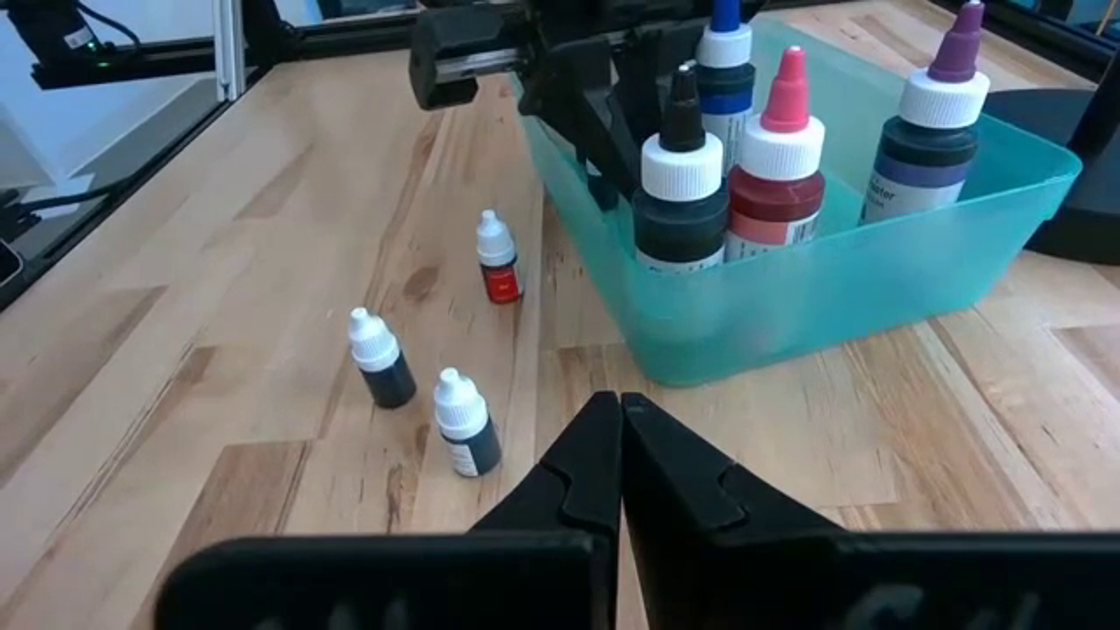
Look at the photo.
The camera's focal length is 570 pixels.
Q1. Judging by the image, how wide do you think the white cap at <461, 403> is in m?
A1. 0.018 meters

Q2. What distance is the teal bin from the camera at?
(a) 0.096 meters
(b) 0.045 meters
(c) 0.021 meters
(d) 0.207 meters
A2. d

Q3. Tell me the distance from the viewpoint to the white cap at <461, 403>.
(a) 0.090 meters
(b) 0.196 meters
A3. b

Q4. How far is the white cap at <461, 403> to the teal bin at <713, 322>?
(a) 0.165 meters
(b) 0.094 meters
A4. b

